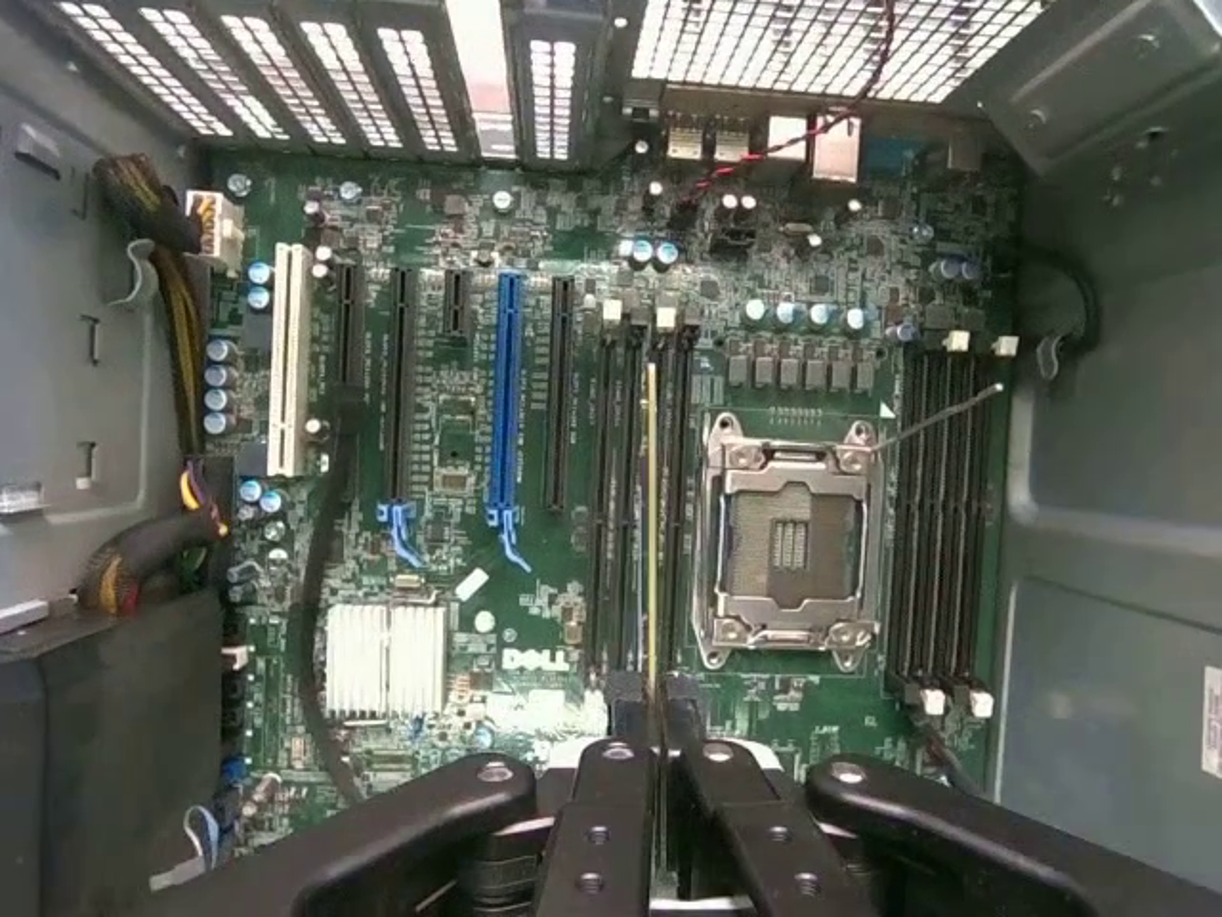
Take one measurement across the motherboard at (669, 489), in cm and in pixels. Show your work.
True size ≈ 30.6 cm
Edges: (237, 499), (1000, 483)
Apparent size = √((1000 − 237)² + (499 − 483)²) = 763 px
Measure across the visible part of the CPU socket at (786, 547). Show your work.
True size ≈ 8.3 cm
Edges: (783, 649), (791, 443)
Apparent size = √((791 − 783)² + (649 − 443)²) = 206 px
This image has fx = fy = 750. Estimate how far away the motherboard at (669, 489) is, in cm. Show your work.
Depth = focal length × true size / apparent size = 750 × 30.6 / 763 = 30.1 cm
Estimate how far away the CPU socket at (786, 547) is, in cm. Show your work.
Depth = focal length × true size / apparent size = 750 × 8.3 / 206 = 30.2 cm
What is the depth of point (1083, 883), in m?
0.076
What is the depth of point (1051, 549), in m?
0.288
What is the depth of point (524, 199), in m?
0.296
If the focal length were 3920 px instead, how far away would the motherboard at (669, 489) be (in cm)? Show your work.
Depth = focal length × true size / apparent size = 3920 × 30.6 / 763 = 157.2 cm
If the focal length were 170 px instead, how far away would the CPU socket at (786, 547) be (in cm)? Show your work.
Depth = focal length × true size / apparent size = 170 × 8.3 / 206 = 6.8 cm
